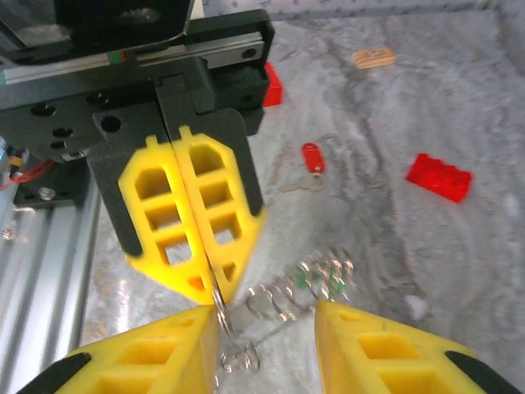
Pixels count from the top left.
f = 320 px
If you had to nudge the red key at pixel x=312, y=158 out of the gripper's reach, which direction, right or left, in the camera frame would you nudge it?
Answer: Right.
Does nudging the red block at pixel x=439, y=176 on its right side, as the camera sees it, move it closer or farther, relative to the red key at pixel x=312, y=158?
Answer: Closer.
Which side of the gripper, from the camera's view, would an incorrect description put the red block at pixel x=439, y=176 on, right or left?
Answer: Left.
